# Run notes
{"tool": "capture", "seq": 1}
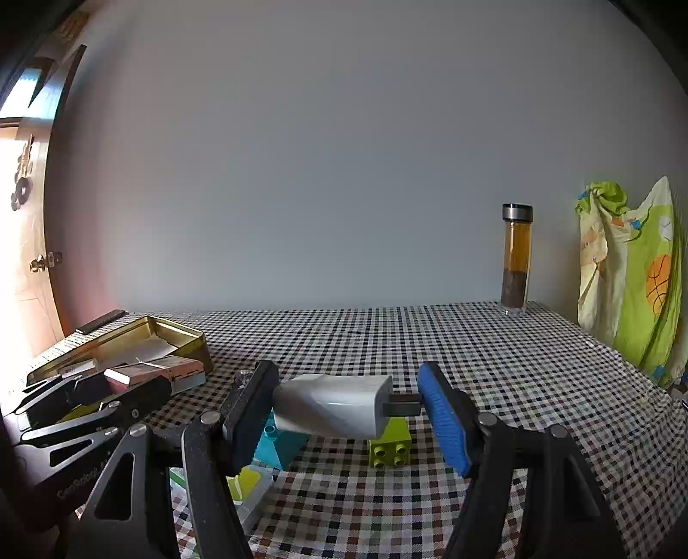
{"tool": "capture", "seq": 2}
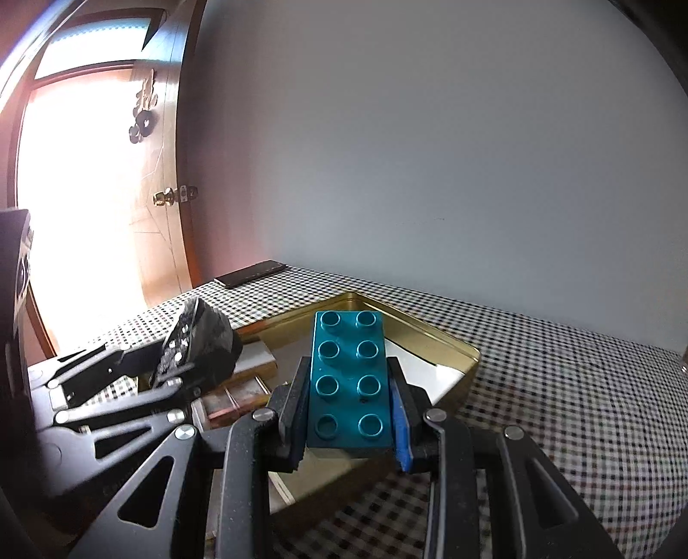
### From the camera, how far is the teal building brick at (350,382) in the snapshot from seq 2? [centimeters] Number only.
9.3

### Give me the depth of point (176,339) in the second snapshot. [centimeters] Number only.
13.0

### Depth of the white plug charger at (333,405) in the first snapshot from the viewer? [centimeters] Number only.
9.4

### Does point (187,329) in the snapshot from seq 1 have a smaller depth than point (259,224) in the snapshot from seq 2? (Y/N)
Y

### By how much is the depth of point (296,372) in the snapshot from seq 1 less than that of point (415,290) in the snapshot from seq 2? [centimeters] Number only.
17.3

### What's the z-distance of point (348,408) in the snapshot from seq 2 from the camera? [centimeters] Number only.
8.6

